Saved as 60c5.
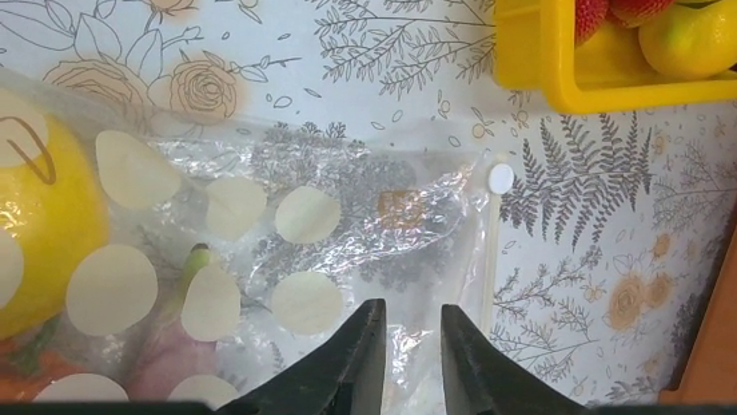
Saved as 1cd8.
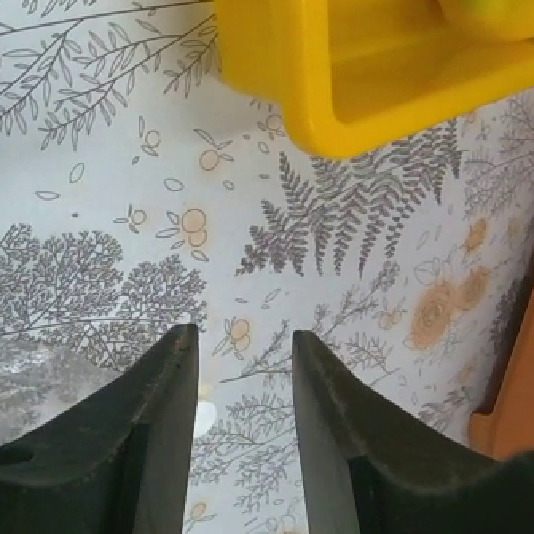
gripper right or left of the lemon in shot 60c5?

right

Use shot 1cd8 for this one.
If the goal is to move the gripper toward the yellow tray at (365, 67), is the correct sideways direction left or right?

right

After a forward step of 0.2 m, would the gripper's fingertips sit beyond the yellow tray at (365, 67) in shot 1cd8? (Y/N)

Y

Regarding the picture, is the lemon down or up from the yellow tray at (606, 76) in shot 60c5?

down

